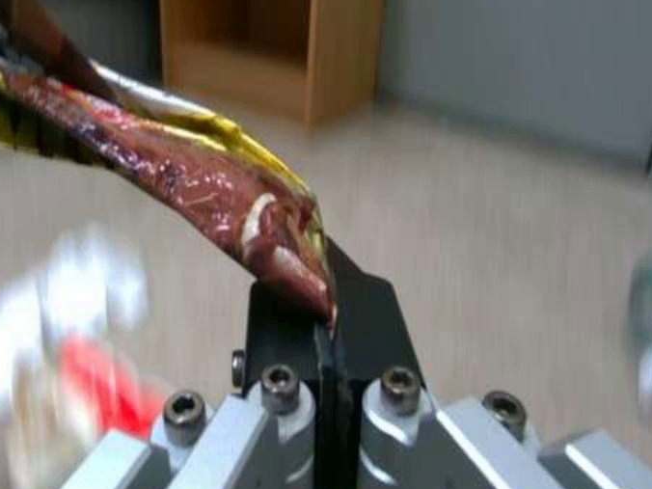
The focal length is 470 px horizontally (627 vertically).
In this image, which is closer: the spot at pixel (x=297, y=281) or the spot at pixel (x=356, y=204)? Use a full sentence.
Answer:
Of the spot at pixel (x=297, y=281) and the spot at pixel (x=356, y=204), the camera is closer to the spot at pixel (x=297, y=281).
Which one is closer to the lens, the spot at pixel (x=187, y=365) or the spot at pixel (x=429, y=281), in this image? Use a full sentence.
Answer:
Of the spot at pixel (x=187, y=365) and the spot at pixel (x=429, y=281), the lower depth value goes to the spot at pixel (x=187, y=365).
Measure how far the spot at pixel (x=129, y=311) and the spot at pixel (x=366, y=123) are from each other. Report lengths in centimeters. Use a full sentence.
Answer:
The Euclidean distance from the spot at pixel (x=129, y=311) to the spot at pixel (x=366, y=123) measures 58.2 centimeters.
